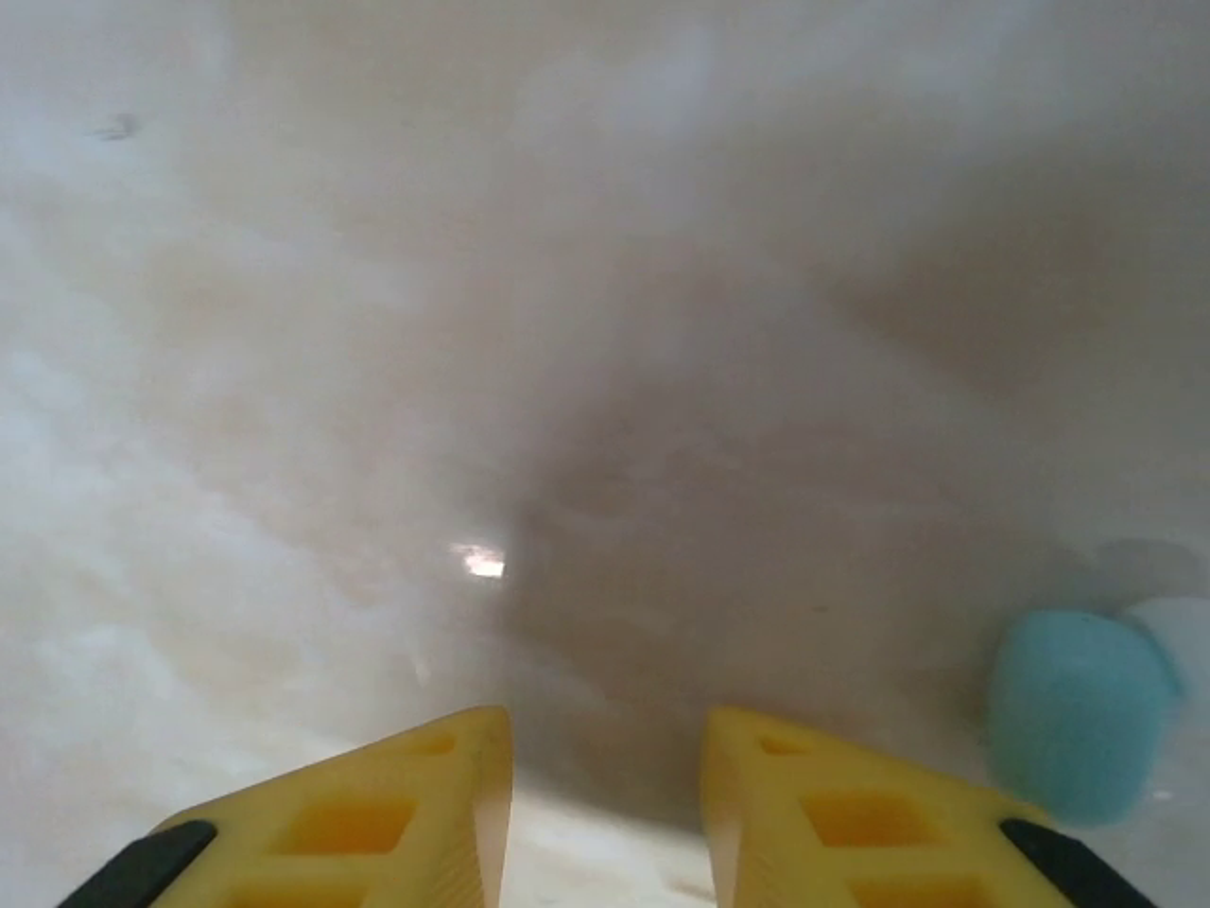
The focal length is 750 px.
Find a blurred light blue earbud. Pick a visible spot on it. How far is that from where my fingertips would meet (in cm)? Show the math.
Where the fingertips would meet: at (610, 743), depth ≈ 9.3 cm
Blurred light blue earbud: at (1067, 715), depth ≈ 7.4 cm
Ahead = object depth − fingertip depth = 7.4 − 9.3 = -1.9 cm
Right of the fingertips ≈ 4.6 cm
Down from the fingertips ≈ -1.0 cm
Distance = √(ahead² + right² + down²) = √((-1.9)² + 4.6² + (-1.0)²) = 5.1 cm
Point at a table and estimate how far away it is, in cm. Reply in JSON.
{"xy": [570, 286], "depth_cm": 8.3}
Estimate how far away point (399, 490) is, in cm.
9.6
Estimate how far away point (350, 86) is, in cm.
8.4
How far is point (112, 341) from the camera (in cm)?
10.2
